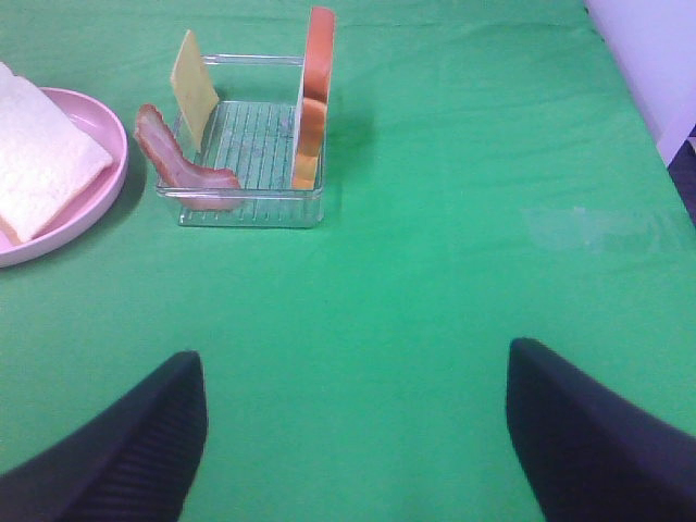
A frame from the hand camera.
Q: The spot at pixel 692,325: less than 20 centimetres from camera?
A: no
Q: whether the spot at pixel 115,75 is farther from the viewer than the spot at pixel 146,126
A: yes
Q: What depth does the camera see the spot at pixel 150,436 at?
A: Around 9.0 centimetres.
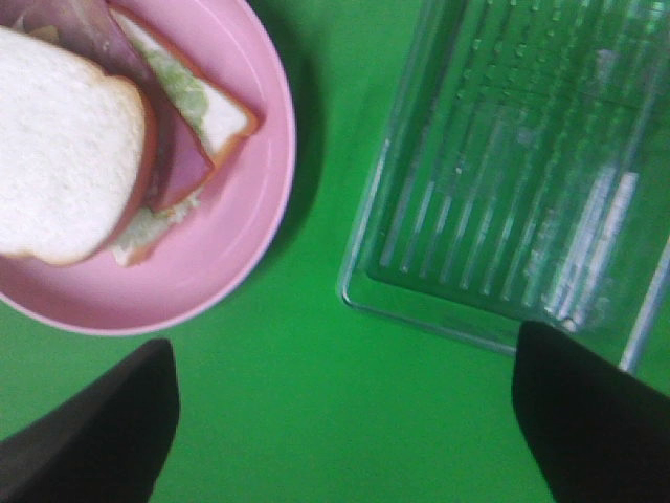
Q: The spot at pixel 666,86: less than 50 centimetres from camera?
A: yes
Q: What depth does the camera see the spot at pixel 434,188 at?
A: Around 28.4 centimetres.
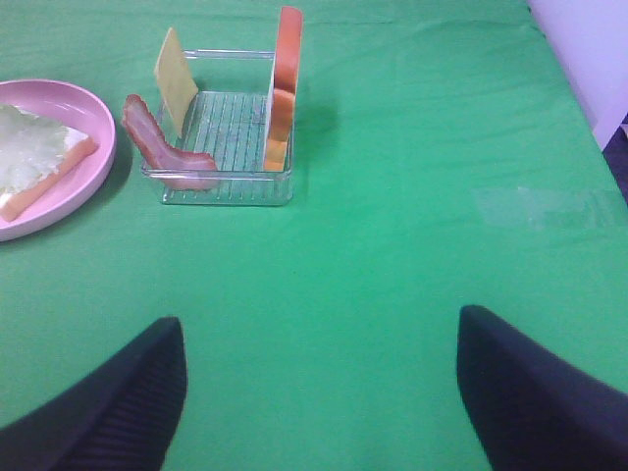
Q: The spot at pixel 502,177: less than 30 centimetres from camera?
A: no
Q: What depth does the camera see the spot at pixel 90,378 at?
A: Around 8.8 centimetres.
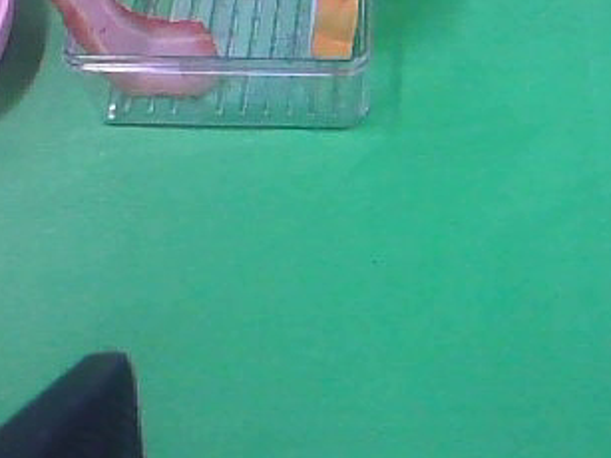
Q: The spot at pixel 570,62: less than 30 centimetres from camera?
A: no
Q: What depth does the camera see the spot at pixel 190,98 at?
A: Around 47.3 centimetres.
